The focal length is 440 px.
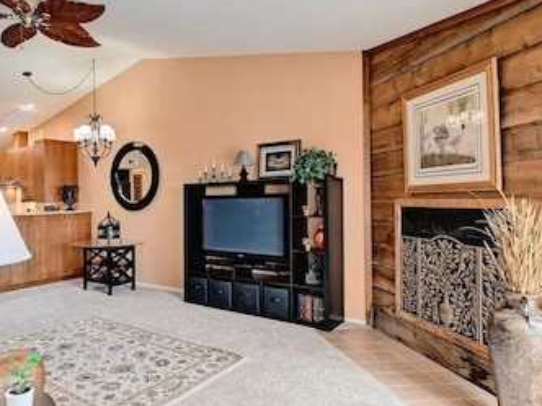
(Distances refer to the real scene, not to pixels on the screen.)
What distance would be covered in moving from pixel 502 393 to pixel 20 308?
175 inches

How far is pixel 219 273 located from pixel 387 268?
1788mm

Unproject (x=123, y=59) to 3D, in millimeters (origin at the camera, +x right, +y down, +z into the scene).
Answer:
(-2052, -1985, 5754)

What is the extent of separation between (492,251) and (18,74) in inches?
218

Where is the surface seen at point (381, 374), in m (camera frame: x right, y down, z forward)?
(0.73, 1.21, 3.35)

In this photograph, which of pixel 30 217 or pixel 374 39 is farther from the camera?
pixel 30 217

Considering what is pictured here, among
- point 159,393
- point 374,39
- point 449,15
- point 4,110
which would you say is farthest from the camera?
point 4,110

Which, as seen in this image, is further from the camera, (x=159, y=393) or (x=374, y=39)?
(x=374, y=39)

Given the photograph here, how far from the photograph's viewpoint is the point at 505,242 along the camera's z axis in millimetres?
2664

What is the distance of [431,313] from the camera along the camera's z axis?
3.71m

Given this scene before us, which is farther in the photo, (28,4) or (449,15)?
(449,15)

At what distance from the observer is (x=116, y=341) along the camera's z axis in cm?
362

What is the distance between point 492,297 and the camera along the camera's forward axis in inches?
126

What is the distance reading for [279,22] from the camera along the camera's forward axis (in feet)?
11.8

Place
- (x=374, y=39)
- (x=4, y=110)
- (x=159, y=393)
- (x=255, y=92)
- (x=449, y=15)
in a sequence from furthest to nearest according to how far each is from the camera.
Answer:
(x=4, y=110) → (x=255, y=92) → (x=374, y=39) → (x=449, y=15) → (x=159, y=393)

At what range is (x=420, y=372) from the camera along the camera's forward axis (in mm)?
3436

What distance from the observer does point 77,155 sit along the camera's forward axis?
6.82 meters

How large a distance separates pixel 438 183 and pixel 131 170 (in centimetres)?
411

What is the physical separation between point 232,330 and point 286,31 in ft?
8.94

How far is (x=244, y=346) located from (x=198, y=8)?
9.02 ft

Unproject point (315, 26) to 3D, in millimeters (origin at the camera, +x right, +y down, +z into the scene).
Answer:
(326, -1446, 3738)

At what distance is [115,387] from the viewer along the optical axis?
2772 millimetres

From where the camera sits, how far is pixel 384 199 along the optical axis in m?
4.31
